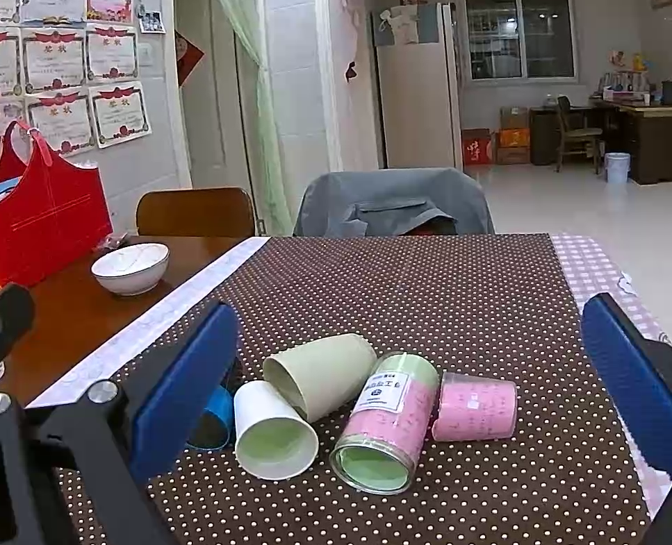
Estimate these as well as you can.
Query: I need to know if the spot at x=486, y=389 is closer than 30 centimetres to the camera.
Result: no
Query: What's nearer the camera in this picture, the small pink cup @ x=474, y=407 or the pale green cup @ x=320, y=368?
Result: Pretty sure it's the small pink cup.
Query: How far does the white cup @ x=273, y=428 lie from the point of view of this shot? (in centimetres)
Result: Maybe 37.3 centimetres.
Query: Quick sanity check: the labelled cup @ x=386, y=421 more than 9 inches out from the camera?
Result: yes
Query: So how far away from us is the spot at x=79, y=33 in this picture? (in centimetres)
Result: I'd say 106.2 centimetres.
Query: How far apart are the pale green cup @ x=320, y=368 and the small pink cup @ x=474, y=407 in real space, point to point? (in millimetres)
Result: They're about 150 millimetres apart.
